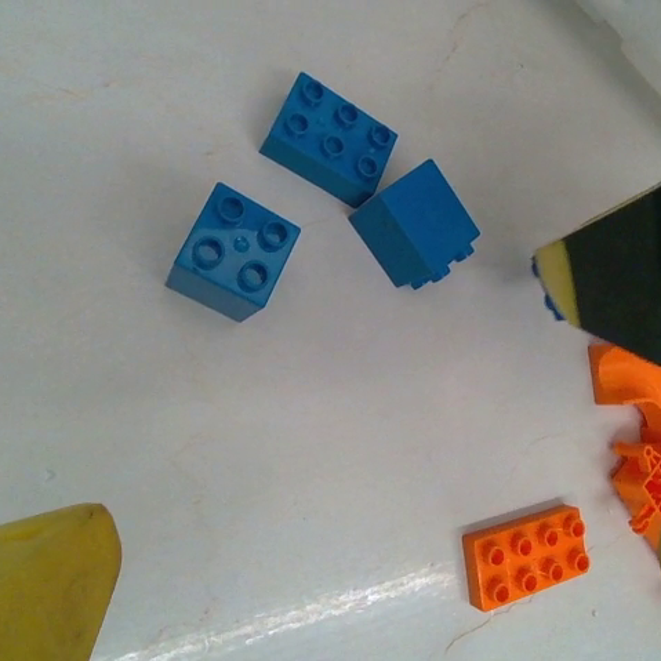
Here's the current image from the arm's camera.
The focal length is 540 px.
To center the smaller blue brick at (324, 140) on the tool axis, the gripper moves 2.4cm to the left and 4.7cm up.
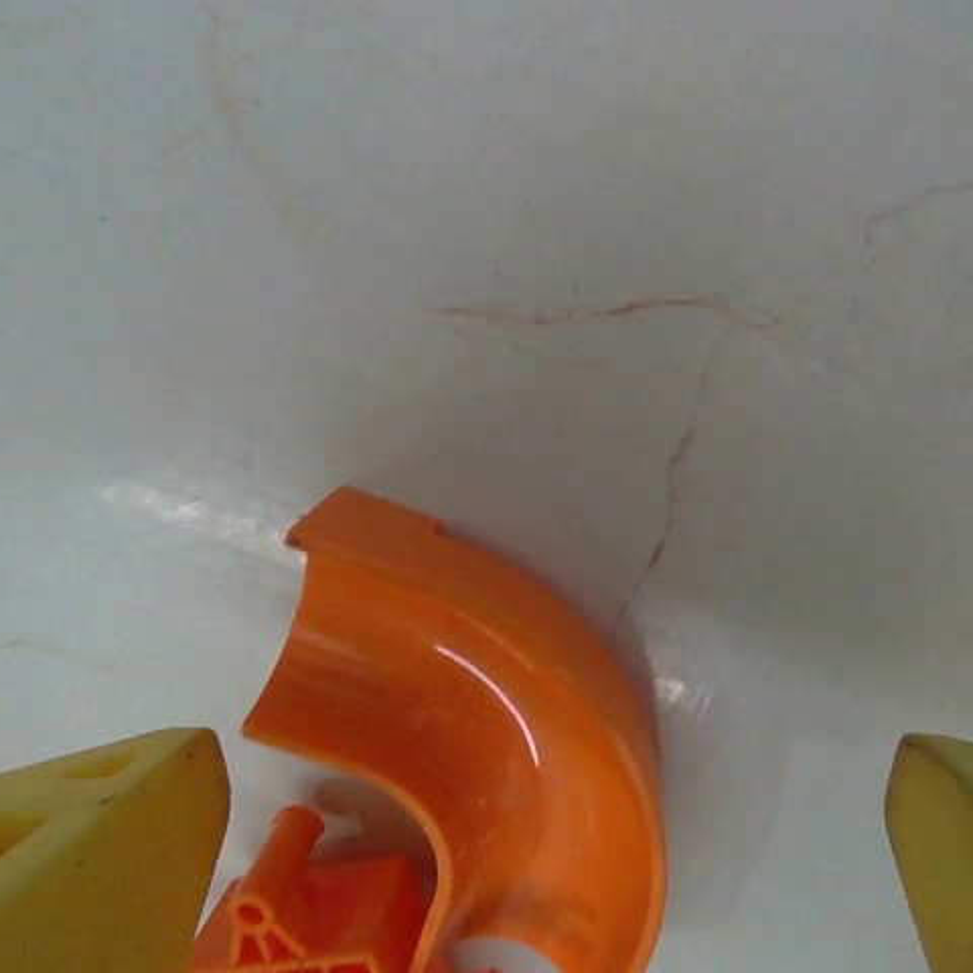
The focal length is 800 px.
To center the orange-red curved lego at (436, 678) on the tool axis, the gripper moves 1.6cm to the left and 0.1cm up.
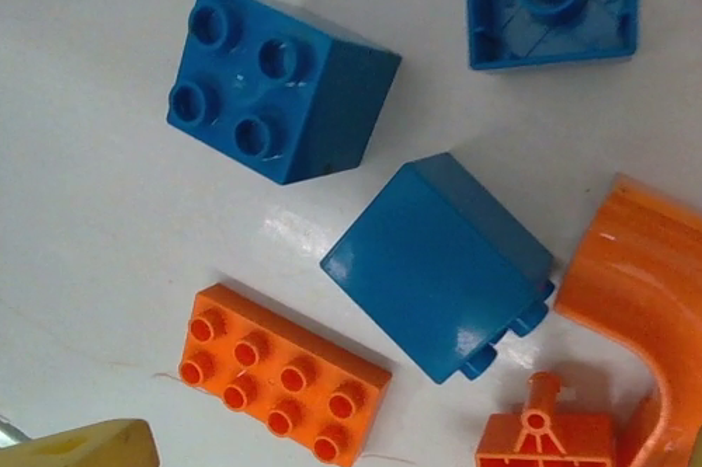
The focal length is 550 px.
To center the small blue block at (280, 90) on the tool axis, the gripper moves 2.9cm to the left and 5.2cm up.
